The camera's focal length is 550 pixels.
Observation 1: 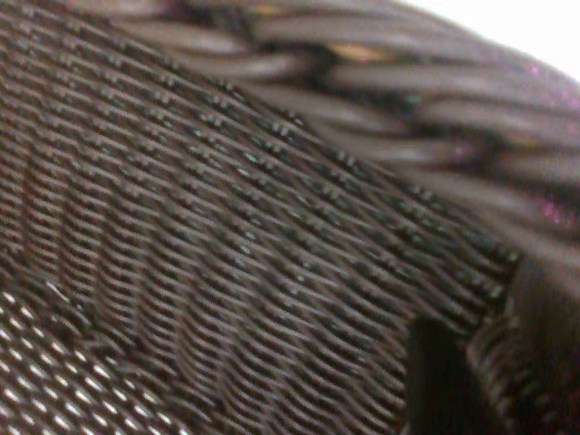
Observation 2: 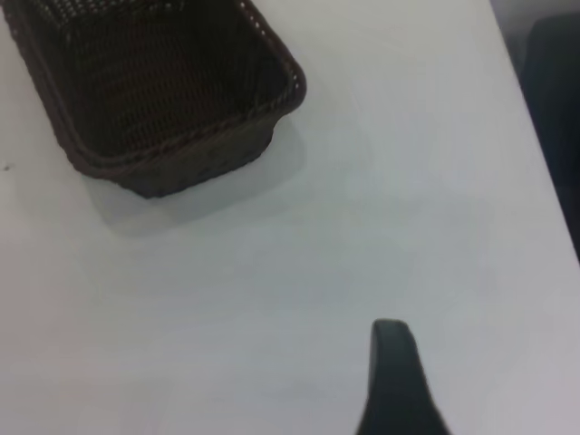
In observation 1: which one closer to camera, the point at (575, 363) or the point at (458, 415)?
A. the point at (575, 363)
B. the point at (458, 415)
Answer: B. the point at (458, 415)
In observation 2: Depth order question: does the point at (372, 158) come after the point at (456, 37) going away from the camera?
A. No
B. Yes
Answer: A. No
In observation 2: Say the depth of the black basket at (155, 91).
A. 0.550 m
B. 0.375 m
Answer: A. 0.550 m
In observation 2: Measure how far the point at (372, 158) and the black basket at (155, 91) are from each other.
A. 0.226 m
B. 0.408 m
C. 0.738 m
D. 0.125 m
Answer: A. 0.226 m
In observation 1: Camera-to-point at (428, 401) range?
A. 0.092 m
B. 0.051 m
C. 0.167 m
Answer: A. 0.092 m
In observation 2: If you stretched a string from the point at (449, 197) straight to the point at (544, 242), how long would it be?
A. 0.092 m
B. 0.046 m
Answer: A. 0.092 m
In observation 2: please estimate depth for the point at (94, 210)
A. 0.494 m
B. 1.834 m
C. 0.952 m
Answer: A. 0.494 m
